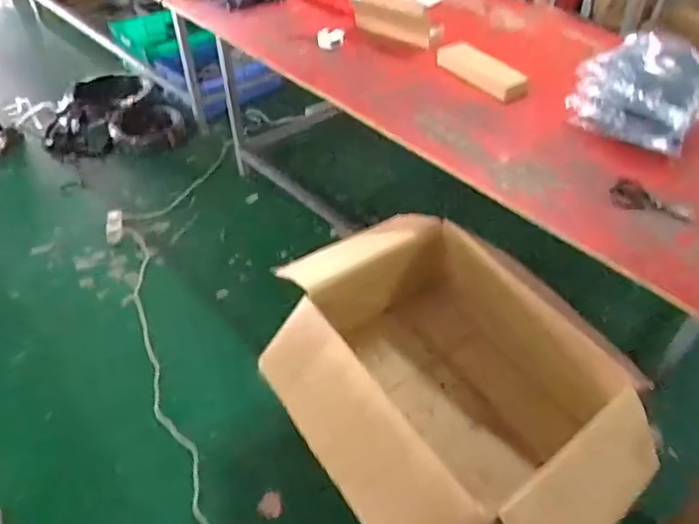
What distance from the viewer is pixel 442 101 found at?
1.920m

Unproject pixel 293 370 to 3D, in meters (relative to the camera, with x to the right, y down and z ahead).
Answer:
(-0.131, 0.261, 1.332)

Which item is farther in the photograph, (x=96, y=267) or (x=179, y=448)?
(x=96, y=267)

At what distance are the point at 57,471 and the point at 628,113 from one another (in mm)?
1940

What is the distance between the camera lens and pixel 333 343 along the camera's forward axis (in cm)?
128.1

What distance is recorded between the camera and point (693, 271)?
3.822ft

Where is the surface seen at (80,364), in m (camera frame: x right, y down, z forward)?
(-0.891, 0.341, 1.909)

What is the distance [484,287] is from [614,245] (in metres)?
0.362

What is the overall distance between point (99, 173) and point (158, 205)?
0.380 m

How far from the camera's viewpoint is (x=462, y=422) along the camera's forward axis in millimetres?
1454

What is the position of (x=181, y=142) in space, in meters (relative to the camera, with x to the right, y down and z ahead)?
(-0.782, -0.562, 2.652)

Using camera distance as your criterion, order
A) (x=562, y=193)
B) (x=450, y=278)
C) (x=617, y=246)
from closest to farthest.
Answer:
1. (x=617, y=246)
2. (x=562, y=193)
3. (x=450, y=278)

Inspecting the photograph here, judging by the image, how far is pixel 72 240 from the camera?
88.77 inches

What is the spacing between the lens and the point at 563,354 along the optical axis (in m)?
1.334

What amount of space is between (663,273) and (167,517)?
1439 millimetres

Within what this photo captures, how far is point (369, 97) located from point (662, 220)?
1.251 m

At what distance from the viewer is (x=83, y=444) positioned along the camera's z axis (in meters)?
1.703

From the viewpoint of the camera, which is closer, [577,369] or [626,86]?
[577,369]

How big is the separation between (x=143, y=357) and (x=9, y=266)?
2.912ft

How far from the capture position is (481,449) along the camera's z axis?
4.712 ft

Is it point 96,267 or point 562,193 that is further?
point 96,267

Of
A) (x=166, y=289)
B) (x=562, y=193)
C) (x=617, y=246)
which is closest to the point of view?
(x=617, y=246)

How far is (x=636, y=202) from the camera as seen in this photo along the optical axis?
1384 millimetres
